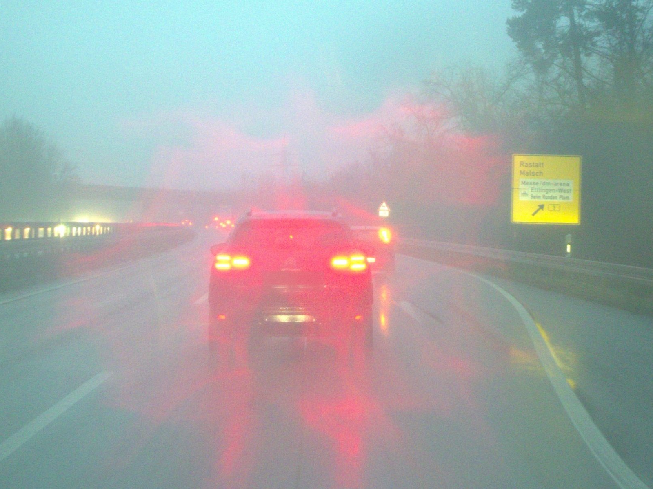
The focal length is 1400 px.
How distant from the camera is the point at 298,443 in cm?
1401

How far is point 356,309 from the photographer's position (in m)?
14.1

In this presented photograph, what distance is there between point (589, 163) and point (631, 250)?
10.1 ft

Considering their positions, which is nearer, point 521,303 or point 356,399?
point 356,399

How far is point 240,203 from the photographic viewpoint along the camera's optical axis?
46.5ft

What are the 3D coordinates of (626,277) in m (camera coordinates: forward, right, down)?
(44.64, 9.60, 1.06)

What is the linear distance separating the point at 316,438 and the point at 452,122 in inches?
1256

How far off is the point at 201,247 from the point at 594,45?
1276 inches

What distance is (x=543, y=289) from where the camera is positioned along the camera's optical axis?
45.1 meters

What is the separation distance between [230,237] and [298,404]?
5.97 feet

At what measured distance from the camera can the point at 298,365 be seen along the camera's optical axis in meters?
14.1

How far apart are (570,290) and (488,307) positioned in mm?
2693

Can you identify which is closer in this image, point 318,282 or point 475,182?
point 318,282

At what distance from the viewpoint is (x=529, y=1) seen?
4444 cm

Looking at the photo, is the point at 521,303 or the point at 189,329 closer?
the point at 189,329

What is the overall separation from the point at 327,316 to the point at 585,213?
105ft

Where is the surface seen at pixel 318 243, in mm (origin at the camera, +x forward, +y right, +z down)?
(14094, -79, -13)

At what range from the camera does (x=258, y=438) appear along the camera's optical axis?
1403 cm

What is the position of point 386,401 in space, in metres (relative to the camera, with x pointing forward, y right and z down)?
(14.00, 0.60, 1.57)

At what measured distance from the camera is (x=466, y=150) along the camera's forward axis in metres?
45.2

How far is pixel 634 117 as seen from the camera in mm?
44458
